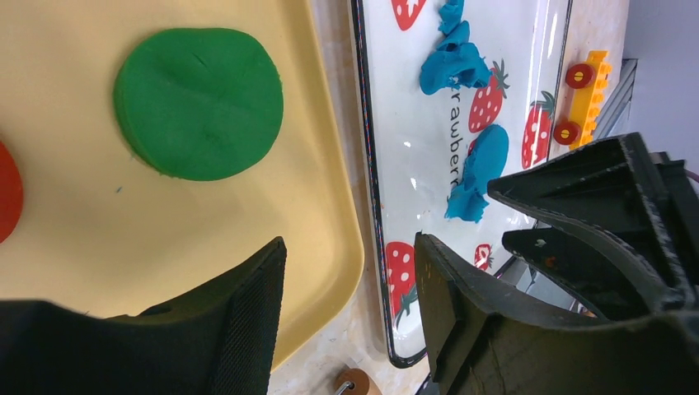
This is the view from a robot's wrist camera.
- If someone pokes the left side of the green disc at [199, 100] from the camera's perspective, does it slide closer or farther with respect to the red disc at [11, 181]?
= farther
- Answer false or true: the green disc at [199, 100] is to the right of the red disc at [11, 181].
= true
